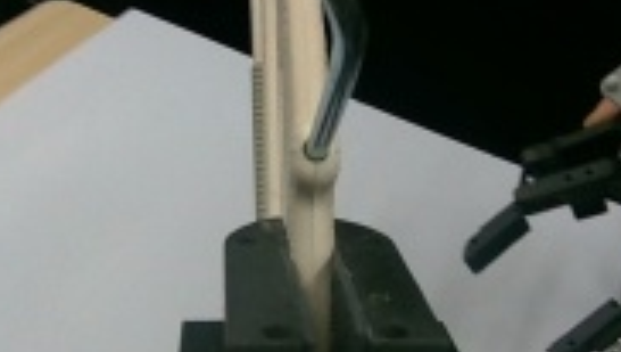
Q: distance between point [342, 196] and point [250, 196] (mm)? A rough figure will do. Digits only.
71
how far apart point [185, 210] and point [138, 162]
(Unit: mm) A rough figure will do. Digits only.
60
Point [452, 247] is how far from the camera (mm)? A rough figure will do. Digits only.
556
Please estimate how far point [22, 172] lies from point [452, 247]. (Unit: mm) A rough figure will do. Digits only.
322
